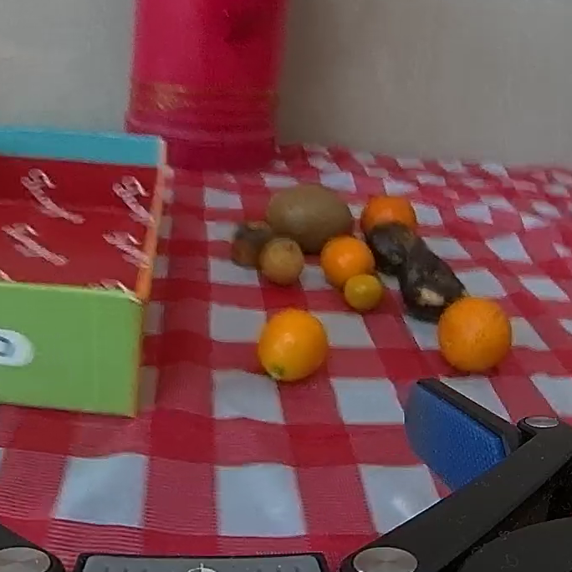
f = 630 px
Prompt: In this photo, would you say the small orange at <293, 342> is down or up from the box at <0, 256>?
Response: Down.

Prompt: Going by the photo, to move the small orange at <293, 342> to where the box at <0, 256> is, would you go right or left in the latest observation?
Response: Left.

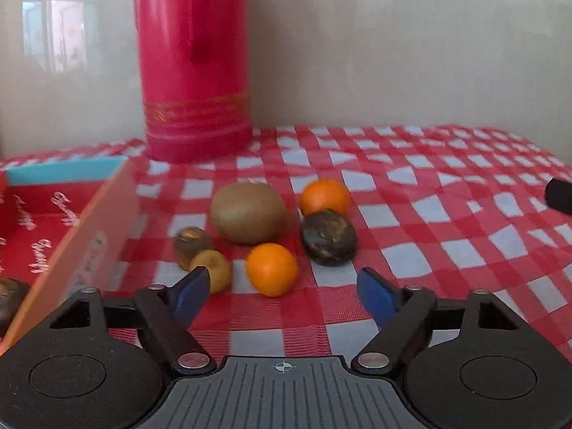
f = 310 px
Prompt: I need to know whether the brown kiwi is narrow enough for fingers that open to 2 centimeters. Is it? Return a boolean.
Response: False

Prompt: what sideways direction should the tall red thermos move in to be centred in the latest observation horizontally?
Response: Right.

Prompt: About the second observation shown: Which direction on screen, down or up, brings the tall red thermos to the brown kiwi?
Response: Down.

